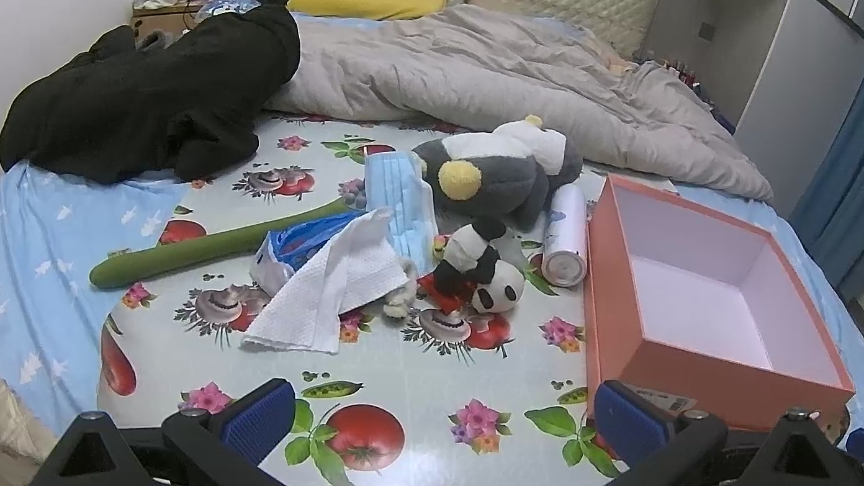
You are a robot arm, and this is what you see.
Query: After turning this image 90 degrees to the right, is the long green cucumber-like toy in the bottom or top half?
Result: Top.
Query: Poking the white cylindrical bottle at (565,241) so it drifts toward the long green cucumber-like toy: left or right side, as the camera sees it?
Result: Right.
